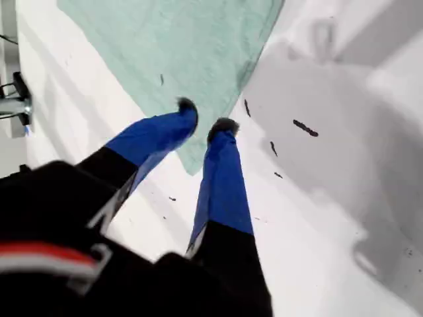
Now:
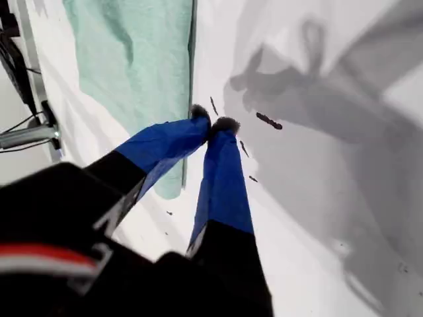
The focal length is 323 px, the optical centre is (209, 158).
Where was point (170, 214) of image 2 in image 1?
[173, 200]
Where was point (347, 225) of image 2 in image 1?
[365, 218]
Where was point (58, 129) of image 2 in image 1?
[31, 104]
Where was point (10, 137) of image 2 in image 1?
out of view
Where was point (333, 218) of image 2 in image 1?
[353, 212]
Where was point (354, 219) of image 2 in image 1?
[373, 213]
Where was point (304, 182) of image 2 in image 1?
[331, 181]
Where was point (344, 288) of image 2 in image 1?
[352, 267]
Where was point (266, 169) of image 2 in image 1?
[293, 167]
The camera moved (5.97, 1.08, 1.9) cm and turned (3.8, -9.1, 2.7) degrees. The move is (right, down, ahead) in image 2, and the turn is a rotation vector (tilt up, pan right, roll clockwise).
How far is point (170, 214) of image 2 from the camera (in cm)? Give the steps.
In image 1: (173, 200)
Lens distortion: small
Corrected for the turn = (173, 200) rotated by (-3.8, 9.1, -2.7) degrees = (227, 222)
Disparity in x = 227 - 170 = 57 px
Pixels from centre = 227 - 209 = 18 px
Depth = (focal length × move right - pixels from centre × move ahead) / disparity = (323 × 5.97 - 18 × 1.9) / 57 = (1928.31 - 34.2) / 57 = 1894.11 / 57 = 33.2 cm
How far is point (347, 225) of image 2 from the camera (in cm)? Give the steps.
In image 1: (365, 218)
Lens distortion: small
Corrected for the turn = (365, 218) rotated by (-3.8, 9.1, -2.7) degrees = (441, 238)
Disparity in x = 441 - 347 = 94 px
Pixels from centre = 441 - 209 = 232 px
Depth = (focal length × move right - pixels from centre × move ahead) / disparity = (323 × 5.97 - 232 × 1.9) / 94 = (1928.31 - 440.8) / 94 = 1487.51 / 94 = 15.8 cm
